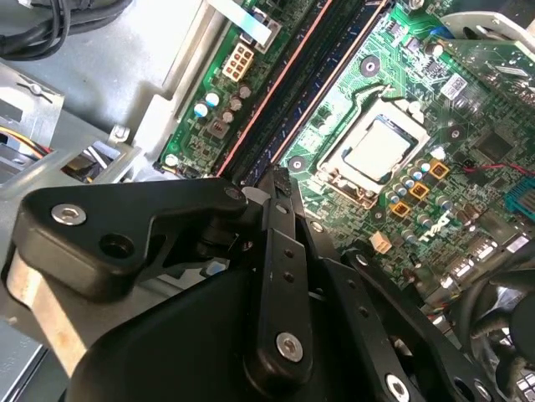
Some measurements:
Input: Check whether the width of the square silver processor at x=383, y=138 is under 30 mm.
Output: no
